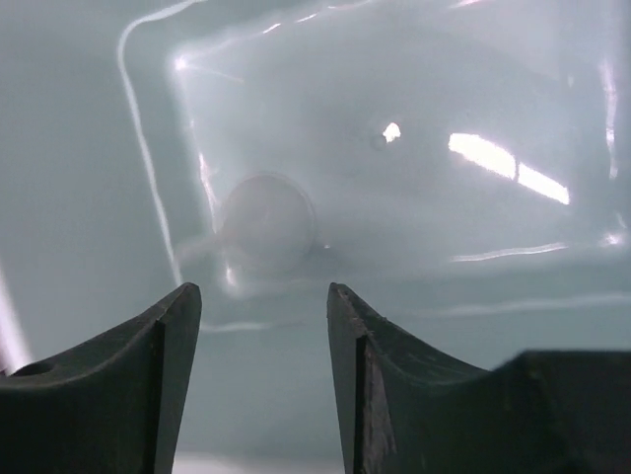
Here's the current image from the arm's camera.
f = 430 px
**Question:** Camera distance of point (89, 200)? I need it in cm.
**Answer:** Around 20.0 cm.

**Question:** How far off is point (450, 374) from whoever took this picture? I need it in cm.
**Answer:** Around 6.9 cm.

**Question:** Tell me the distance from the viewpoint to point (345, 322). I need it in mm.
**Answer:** Around 109 mm.

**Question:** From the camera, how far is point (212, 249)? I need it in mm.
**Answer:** Around 286 mm.

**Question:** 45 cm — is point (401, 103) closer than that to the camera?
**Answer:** Yes.

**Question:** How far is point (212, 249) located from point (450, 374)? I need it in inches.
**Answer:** Around 9.3 in.

